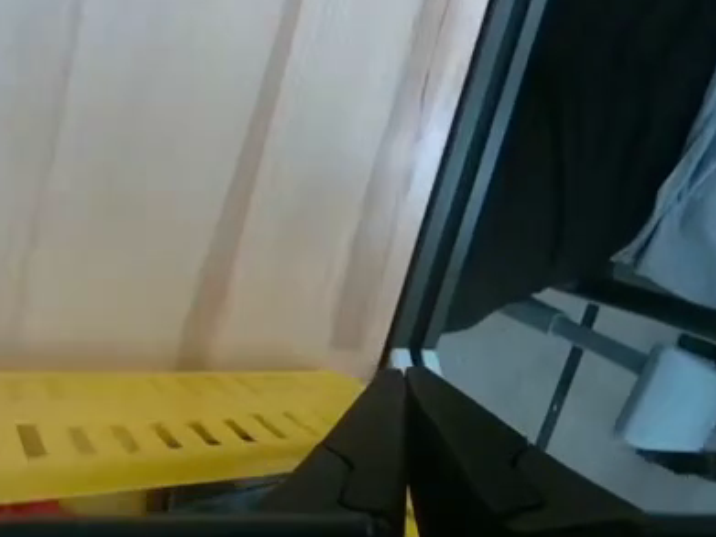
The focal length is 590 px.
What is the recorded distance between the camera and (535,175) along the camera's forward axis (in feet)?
1.785

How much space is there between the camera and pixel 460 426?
0.079m

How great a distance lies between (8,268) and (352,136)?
9.1cm

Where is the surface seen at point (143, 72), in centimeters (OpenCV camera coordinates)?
(-4.6, -4.2, 12.9)

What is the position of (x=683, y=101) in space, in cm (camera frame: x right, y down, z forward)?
(32.2, -16.4, 58.9)

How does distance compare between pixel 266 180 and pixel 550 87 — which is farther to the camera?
pixel 550 87

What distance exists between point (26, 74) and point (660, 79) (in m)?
0.594

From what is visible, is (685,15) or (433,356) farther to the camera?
(685,15)

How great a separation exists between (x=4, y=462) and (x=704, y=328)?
723mm

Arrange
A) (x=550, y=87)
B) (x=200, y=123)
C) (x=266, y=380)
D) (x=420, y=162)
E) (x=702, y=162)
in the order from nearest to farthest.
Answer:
(x=200, y=123) < (x=266, y=380) < (x=420, y=162) < (x=550, y=87) < (x=702, y=162)

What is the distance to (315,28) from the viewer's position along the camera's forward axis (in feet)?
0.493

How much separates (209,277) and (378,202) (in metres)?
0.055

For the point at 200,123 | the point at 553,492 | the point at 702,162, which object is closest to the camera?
the point at 553,492

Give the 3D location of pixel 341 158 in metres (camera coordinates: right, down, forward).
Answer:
(-0.005, -0.030, 0.166)

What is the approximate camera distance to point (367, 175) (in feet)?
0.566

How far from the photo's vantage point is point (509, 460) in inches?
2.70

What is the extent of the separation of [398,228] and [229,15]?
0.078 m

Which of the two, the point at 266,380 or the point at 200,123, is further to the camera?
the point at 266,380

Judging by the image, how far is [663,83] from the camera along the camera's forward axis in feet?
1.888

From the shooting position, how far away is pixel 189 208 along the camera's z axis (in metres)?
0.144

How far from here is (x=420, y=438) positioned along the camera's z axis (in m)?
0.084

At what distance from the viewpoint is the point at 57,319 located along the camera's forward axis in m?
0.133

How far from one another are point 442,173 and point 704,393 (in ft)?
1.633
